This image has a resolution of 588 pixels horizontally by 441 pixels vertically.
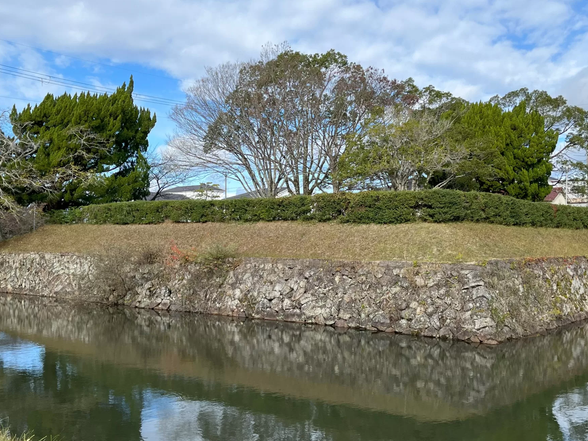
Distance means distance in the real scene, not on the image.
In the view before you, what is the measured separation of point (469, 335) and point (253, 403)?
583 cm

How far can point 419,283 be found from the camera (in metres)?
13.0

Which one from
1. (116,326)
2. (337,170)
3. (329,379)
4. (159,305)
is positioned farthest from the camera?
(337,170)

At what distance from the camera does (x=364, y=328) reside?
13.5 meters

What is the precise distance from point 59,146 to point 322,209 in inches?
645

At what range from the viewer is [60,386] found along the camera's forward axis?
8968 mm

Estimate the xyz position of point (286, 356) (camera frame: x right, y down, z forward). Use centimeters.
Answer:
(-14, 270, 1102)

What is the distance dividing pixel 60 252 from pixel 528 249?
17.1 meters

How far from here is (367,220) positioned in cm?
1738

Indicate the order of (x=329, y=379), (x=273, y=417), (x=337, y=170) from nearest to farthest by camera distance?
(x=273, y=417) < (x=329, y=379) < (x=337, y=170)

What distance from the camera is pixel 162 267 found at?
1818cm

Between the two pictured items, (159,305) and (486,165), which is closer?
(159,305)

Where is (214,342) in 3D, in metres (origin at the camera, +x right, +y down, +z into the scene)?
(-1.74, 2.71, 12.51)

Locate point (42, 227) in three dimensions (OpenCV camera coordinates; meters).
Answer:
(-11.97, 0.32, 27.47)

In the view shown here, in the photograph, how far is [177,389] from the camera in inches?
347

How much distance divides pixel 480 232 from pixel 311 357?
7204 millimetres

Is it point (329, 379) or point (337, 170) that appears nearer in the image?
point (329, 379)

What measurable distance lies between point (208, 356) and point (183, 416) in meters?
3.63

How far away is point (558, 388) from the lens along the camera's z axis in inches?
334

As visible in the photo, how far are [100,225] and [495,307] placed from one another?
62.7ft

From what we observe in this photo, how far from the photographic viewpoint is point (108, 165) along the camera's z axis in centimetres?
3069

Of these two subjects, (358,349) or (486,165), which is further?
(486,165)

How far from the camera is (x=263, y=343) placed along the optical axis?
1226cm
